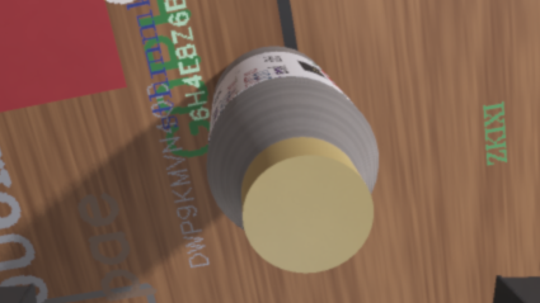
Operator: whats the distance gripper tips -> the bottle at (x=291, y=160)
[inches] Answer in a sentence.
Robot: Right now, the bottle at (x=291, y=160) is 1.2 in from the gripper tips.
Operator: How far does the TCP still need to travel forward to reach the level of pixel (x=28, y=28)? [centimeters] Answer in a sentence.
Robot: Looking down the gripper's axis, the fingertips are behind pixel (x=28, y=28) by 12.1 cm.
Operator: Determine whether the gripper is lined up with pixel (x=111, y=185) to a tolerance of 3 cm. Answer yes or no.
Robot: no
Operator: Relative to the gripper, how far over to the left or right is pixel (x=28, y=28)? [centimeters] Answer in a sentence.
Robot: I need to move sideways to line up with pixel (x=28, y=28), and the move is 8.4 cm left.
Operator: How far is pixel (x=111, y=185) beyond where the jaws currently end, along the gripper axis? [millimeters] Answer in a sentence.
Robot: Along the gripper's pointing direction, pixel (x=111, y=185) lies ahead of the fingertips by 122 mm.
